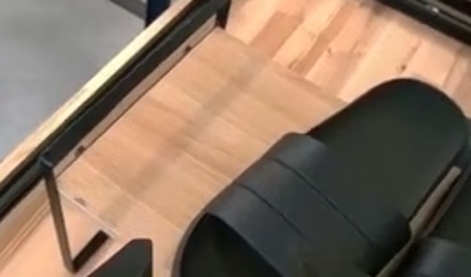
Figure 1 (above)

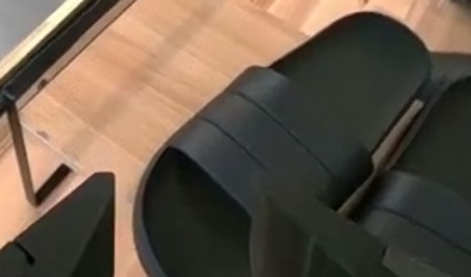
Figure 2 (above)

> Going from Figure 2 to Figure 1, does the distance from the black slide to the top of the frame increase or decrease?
Increase.
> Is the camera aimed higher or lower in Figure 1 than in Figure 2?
Higher.
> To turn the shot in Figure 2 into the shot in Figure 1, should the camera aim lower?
No.
